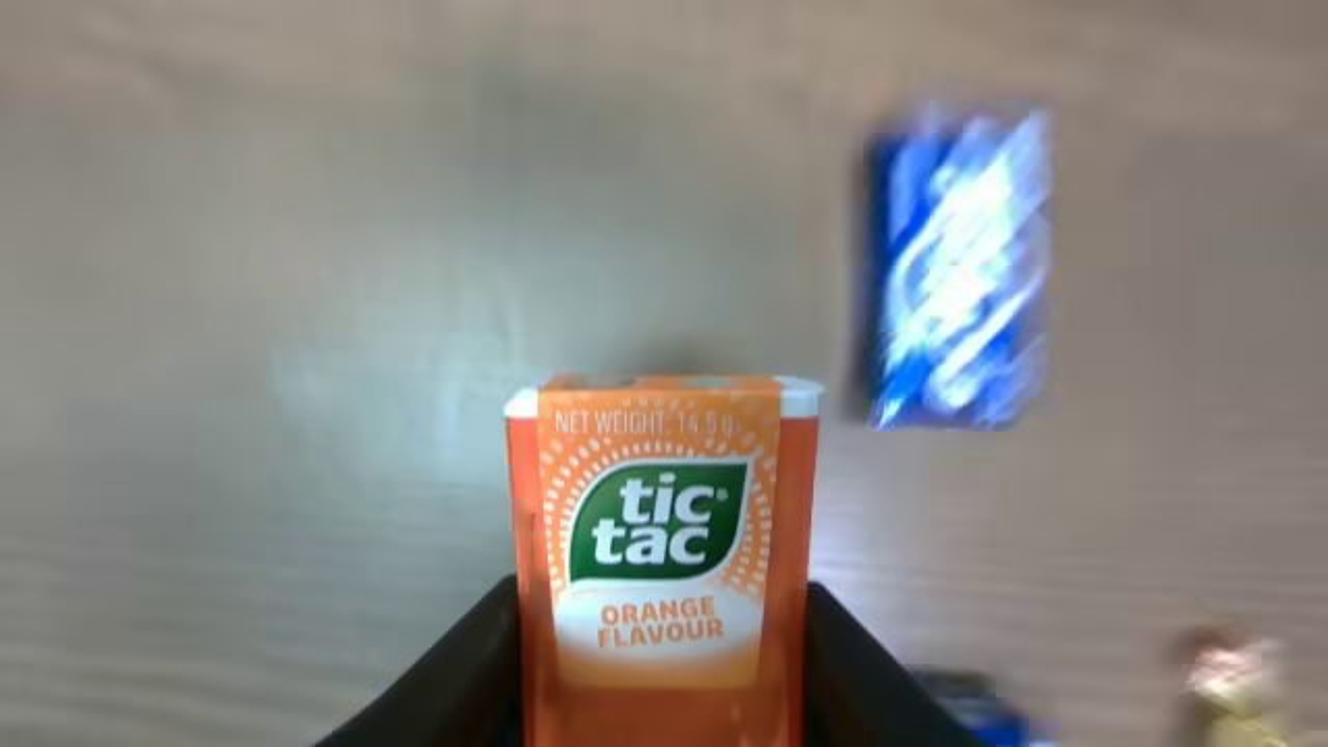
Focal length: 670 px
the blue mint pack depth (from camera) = 204 mm.
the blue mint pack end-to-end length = 99 mm.
